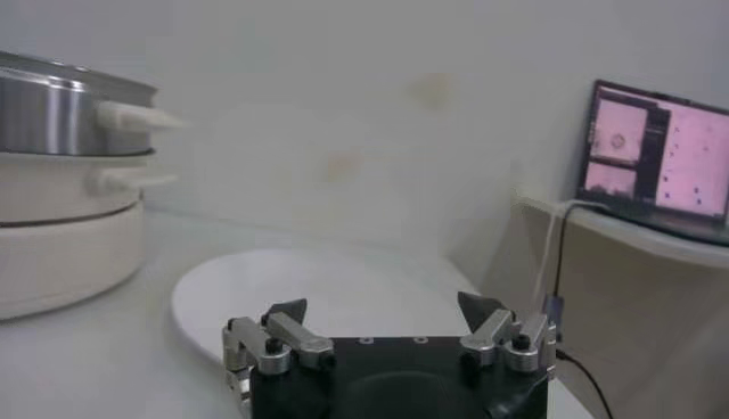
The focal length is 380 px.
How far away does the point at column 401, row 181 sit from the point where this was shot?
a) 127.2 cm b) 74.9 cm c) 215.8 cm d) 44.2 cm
b)
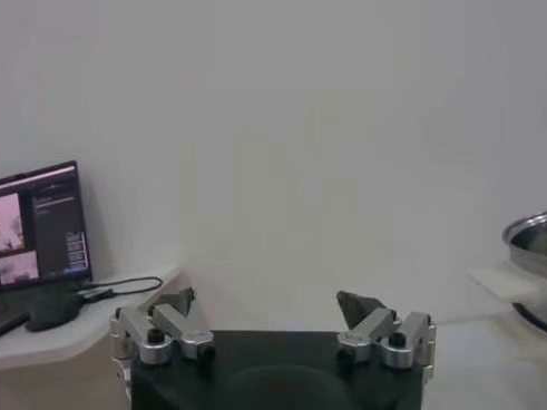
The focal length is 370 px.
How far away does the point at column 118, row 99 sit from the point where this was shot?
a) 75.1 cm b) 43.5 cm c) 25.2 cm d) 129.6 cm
a)
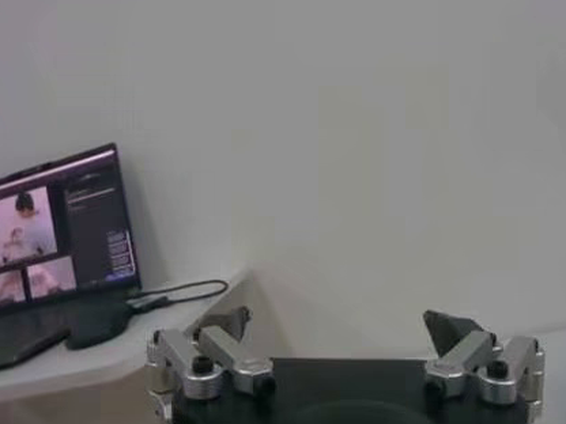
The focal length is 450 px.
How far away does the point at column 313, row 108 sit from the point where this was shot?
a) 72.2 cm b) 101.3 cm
a)
